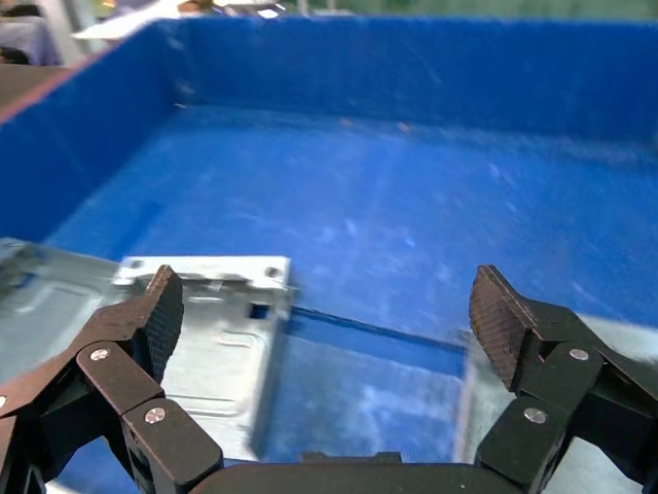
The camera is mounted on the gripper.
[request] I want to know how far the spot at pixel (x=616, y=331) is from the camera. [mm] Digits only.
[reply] 236
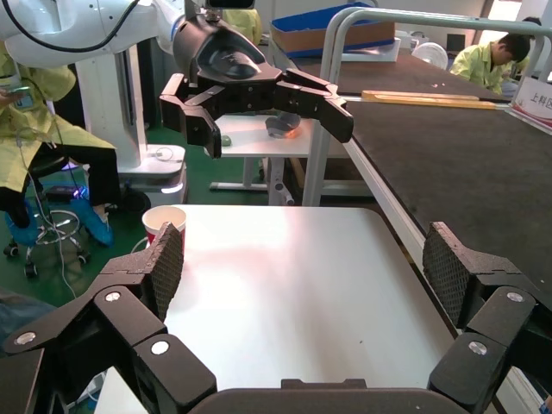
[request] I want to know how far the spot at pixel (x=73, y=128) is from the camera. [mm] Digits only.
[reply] 1748
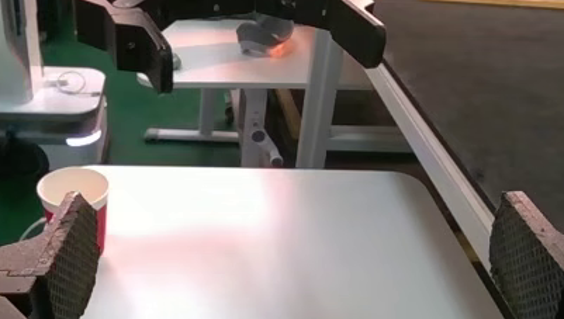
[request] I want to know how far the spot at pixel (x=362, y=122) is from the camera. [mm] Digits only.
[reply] 1309
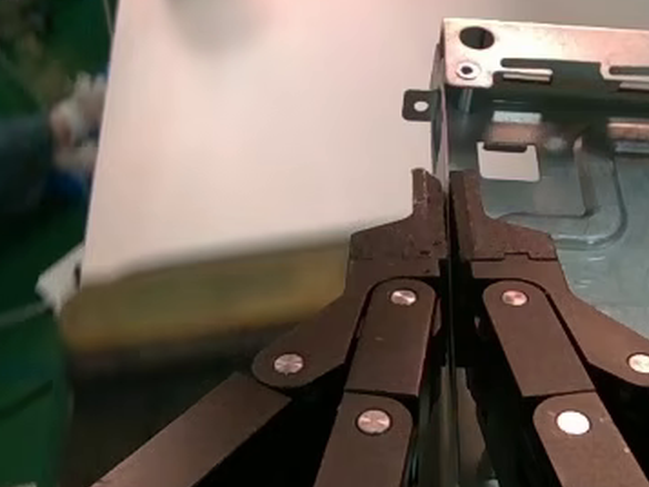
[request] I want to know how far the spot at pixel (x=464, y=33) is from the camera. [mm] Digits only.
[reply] 174
